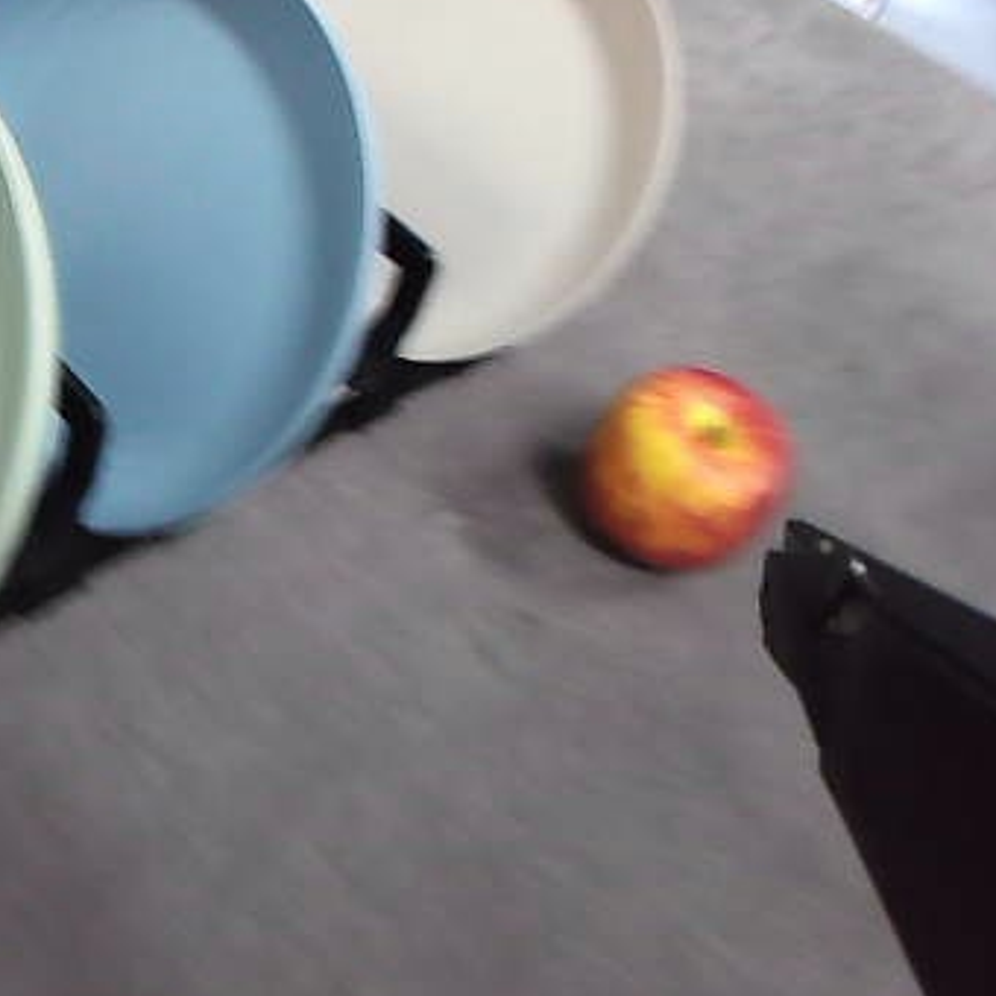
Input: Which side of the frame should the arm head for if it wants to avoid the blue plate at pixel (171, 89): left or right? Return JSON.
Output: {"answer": "right"}
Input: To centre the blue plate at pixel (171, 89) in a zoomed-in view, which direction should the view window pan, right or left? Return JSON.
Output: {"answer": "left"}
